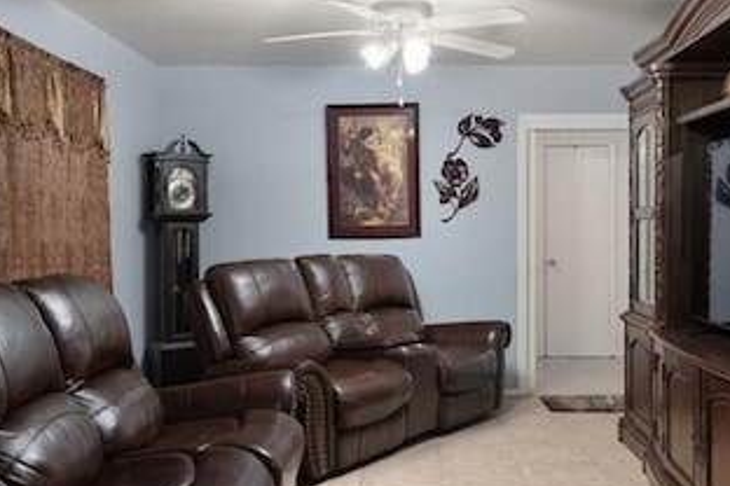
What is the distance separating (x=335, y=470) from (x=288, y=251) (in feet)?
6.67

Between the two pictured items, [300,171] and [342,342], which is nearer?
[342,342]

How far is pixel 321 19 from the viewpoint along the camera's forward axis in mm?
3916

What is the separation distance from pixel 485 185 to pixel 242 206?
5.92ft

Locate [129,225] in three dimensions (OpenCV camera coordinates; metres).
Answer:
(-1.49, -0.12, 4.63)

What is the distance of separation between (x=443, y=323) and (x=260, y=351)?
5.29 feet

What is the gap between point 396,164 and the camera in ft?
17.1

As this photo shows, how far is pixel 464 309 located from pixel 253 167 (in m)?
1.89

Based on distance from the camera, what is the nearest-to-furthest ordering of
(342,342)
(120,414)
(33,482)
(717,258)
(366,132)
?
1. (33,482)
2. (120,414)
3. (717,258)
4. (342,342)
5. (366,132)

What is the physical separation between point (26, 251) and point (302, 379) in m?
1.37

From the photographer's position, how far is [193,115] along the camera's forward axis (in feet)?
17.2

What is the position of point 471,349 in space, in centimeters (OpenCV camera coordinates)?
(70, 69, 458)

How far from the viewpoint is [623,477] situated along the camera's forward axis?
139 inches

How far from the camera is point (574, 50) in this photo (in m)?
4.64

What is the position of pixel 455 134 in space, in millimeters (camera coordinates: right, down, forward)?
(673, -804, 5192)

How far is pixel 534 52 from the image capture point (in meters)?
4.70

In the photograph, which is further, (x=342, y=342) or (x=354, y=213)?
(x=354, y=213)

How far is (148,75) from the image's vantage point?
505 cm

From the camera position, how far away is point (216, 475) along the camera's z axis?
2302 mm

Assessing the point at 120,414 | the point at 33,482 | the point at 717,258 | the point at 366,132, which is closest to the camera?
the point at 33,482

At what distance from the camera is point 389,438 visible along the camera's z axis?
3.94 meters

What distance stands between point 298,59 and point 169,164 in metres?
1.16
